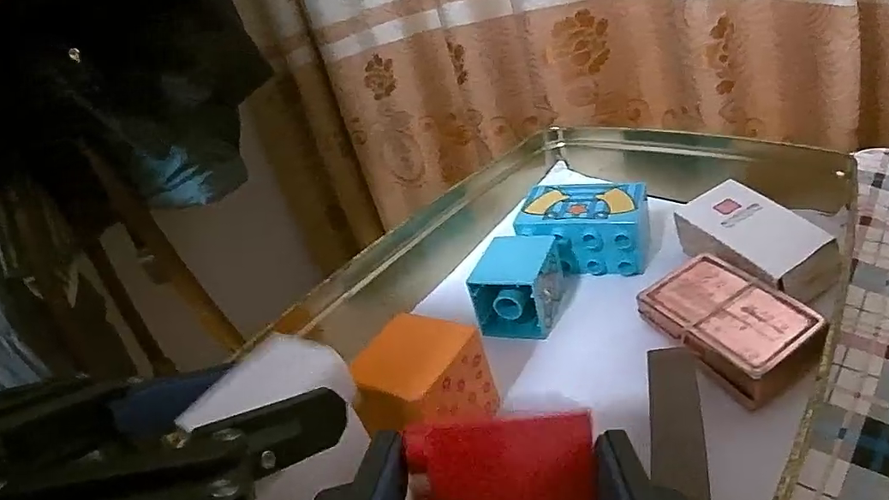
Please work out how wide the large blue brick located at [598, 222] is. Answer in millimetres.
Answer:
65
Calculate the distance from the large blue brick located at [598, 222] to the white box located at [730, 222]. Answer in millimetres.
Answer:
63
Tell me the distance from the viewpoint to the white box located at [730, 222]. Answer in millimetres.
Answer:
222
